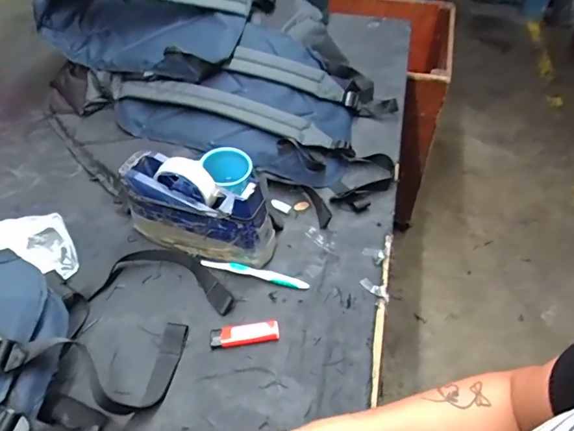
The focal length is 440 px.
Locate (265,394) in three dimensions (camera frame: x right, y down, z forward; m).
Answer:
(-0.023, 0.197, 0.485)

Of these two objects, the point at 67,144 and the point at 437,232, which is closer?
the point at 67,144

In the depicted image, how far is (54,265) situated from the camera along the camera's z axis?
601 mm

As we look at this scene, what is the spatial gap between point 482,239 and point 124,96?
146.9 centimetres

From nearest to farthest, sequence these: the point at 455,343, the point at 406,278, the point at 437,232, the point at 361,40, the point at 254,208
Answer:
the point at 254,208, the point at 361,40, the point at 455,343, the point at 406,278, the point at 437,232

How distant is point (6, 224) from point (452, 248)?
150.8cm

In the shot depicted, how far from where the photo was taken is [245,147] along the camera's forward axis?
2.345ft

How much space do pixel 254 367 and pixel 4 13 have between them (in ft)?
4.106

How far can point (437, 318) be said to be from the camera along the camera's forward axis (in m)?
1.482

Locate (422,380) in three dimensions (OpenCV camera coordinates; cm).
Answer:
(41.3, 50.4, 134.5)

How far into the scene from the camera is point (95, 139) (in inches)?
31.09

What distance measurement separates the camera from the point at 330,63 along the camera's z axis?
86.6cm

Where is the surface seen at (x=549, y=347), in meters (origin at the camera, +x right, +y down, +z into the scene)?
(0.859, 0.432, 1.441)

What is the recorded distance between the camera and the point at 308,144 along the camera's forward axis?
29.14 inches

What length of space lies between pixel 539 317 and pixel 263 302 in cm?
130.2

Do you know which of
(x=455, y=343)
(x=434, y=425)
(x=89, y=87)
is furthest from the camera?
(x=455, y=343)

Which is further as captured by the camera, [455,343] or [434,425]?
[455,343]

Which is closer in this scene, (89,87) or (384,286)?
(384,286)

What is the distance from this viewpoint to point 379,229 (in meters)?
0.654

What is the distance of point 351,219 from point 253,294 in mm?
200

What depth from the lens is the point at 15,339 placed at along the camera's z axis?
439 mm

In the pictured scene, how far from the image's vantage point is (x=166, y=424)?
0.464 m

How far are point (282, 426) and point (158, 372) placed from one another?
15.2 cm
